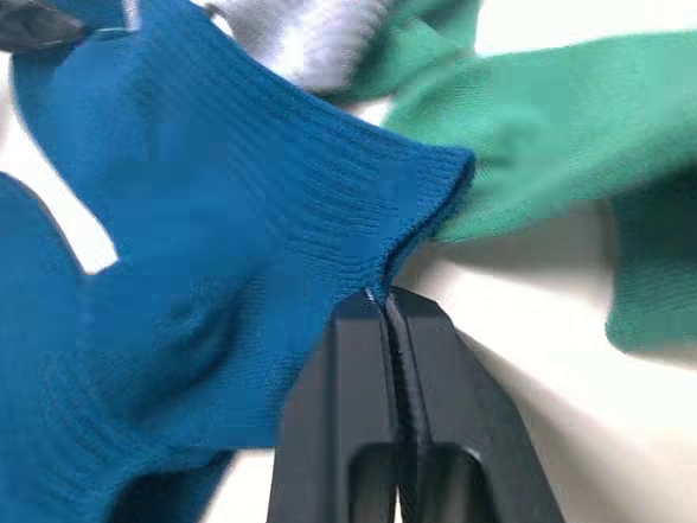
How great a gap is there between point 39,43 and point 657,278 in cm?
25.2

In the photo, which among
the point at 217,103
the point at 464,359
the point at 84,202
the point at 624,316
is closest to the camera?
the point at 464,359

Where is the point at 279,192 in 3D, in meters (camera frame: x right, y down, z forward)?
(-0.018, -0.018, 0.121)

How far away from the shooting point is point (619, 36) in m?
0.101

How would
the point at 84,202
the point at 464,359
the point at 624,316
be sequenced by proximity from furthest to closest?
the point at 84,202
the point at 624,316
the point at 464,359

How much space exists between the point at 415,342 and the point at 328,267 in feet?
0.142

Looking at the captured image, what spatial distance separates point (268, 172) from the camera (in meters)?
0.122

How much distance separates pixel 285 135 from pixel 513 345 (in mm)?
76

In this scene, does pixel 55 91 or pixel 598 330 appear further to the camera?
pixel 55 91

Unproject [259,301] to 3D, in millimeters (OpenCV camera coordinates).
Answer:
(-22, 10, 116)

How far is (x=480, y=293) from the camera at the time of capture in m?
0.113

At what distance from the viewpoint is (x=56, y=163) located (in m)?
0.183

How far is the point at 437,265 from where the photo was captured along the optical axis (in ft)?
0.387

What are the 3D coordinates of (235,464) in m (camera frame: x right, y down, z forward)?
(-0.026, 0.046, 0.105)

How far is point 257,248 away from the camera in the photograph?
12.2 cm

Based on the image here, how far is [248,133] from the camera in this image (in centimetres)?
12.5

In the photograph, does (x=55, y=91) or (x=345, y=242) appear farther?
(x=55, y=91)

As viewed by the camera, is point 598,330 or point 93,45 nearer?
point 598,330

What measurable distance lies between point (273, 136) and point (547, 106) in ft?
0.218

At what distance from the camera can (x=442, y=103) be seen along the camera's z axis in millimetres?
114

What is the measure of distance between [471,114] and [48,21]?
0.195m

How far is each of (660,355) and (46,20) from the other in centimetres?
25.4

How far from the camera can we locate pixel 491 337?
4.30 inches
